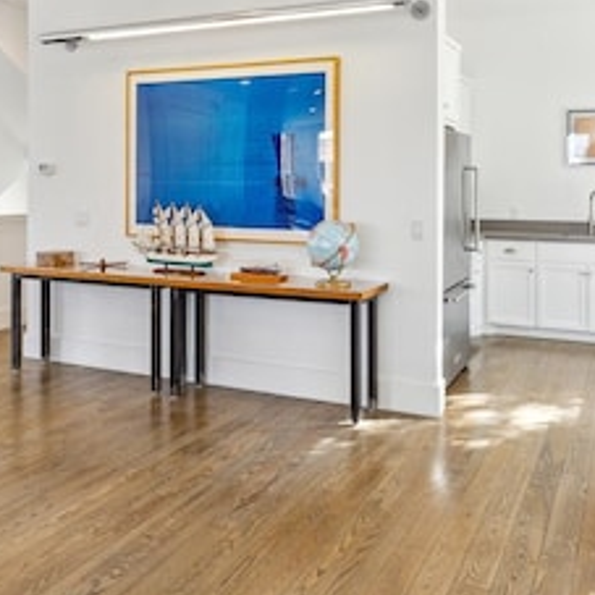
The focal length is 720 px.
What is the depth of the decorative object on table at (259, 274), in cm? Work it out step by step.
Opposite edges: (230, 274), (288, 276)
Real span ≈ 34.7 cm
Apparent span = √((288 - 230)² + (276 - 274)²) = 58 px
Depth = focal length × real span / apparent span = 720 × 34.7 / 58 = 430.8 cm
